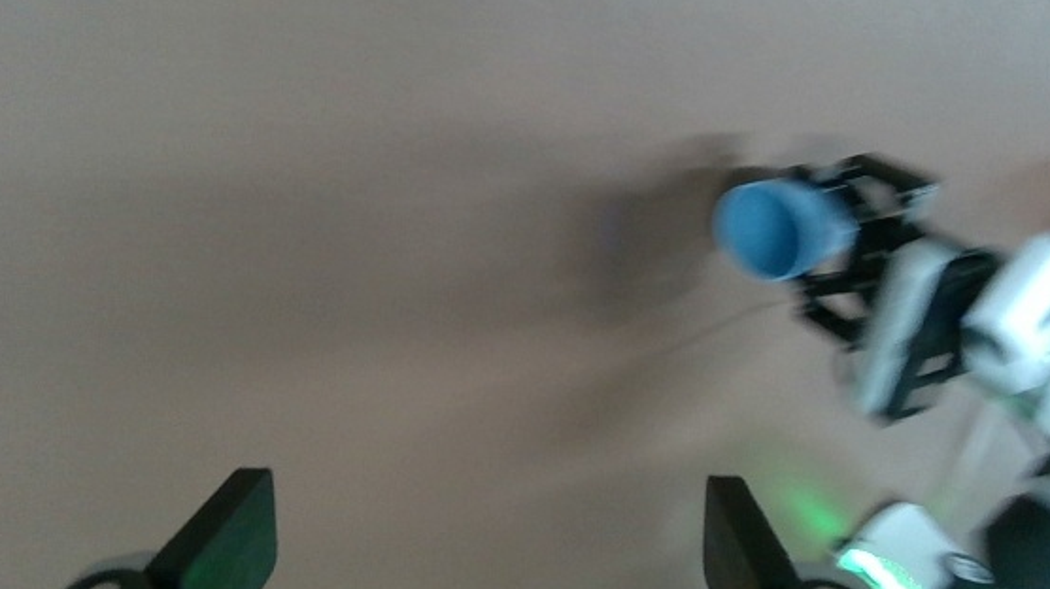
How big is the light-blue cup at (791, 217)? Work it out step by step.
Real span ≈ 8.4 cm
Opposite edges: (730, 252), (832, 195)
Span in pixels = √((832 − 730)² + (252 − 195)²) = 117 px
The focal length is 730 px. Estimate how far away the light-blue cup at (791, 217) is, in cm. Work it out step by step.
Depth = focal length × real span / span in pixels = 730 × 8.4 / 117 = 52.4 cm
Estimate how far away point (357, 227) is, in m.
0.47
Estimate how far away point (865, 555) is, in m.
0.95
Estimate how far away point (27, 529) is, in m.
0.45
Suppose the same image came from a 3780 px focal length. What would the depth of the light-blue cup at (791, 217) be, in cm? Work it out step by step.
Depth = focal length × real span / span in pixels = 3780 × 8.4 / 117 = 271.4 cm
